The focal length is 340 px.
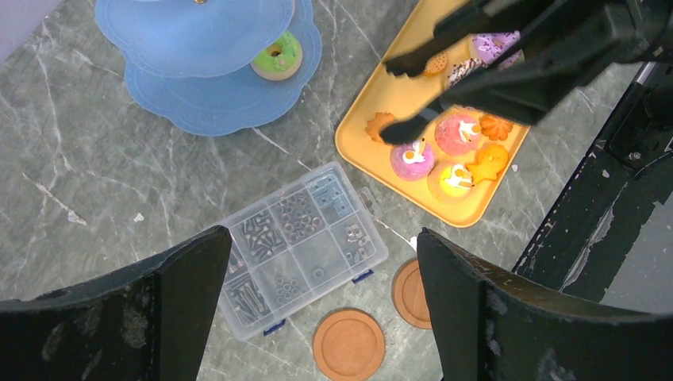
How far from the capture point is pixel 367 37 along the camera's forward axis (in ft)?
1.58

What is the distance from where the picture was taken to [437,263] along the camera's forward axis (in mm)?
120

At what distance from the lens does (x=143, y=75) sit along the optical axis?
1.463 ft

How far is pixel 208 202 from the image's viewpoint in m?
0.44

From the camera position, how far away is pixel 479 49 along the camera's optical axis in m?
0.46

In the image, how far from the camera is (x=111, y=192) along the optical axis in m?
0.43

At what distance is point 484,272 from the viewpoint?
9.4 cm

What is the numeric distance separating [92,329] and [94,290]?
0.054ft

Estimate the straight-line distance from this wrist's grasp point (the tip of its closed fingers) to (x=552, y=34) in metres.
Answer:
0.22

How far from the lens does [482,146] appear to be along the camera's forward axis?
1.539ft

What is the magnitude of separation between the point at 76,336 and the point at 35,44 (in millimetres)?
569

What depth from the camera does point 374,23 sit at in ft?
1.59

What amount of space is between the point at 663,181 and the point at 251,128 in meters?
0.58

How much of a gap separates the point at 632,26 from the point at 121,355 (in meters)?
0.28

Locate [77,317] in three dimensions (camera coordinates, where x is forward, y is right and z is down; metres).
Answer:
(0.062, -0.047, 0.023)

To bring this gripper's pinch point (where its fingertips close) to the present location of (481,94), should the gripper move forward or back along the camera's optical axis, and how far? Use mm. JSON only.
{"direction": "forward", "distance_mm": 115}

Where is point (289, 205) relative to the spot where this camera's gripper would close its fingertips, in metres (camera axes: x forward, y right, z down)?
(0.259, -0.049, -0.002)

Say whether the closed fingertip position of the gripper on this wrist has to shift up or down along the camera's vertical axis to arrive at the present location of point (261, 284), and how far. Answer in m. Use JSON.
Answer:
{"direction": "down", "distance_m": 0.088}

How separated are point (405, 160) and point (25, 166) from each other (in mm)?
483

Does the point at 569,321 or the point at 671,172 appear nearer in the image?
the point at 569,321

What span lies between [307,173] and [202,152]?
0.15 m

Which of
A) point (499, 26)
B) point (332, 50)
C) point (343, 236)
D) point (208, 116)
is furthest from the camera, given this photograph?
point (332, 50)

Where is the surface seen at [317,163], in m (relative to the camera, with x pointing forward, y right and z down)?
(0.457, -0.025, -0.038)

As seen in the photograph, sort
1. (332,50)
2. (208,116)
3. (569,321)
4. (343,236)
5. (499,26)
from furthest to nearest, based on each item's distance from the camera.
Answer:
1. (332,50)
2. (208,116)
3. (343,236)
4. (499,26)
5. (569,321)

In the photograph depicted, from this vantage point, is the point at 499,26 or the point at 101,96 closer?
the point at 499,26

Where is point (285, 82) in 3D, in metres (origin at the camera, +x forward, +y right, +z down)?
(0.446, -0.066, -0.144)
